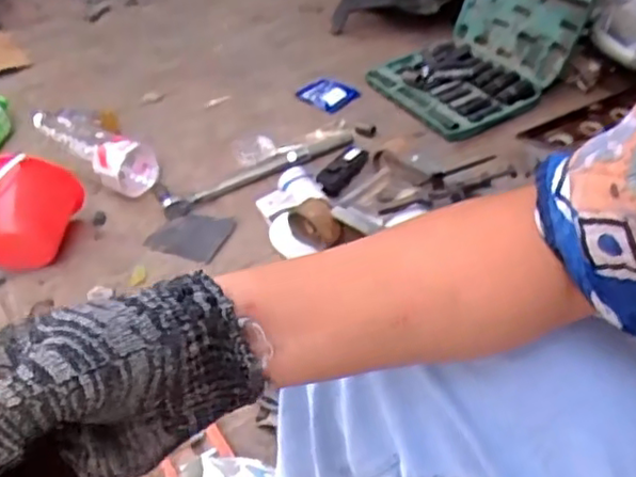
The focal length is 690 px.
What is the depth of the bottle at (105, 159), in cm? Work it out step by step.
Edges: (32, 115), (157, 182)
True size ~ 27.9 cm
Size in the image = sqrt((157 - 32)**2 + (182 - 115)**2) = 142 px
Distance = focal length * true size / size in the image = 690 * 27.9 / 142 = 135.6 cm
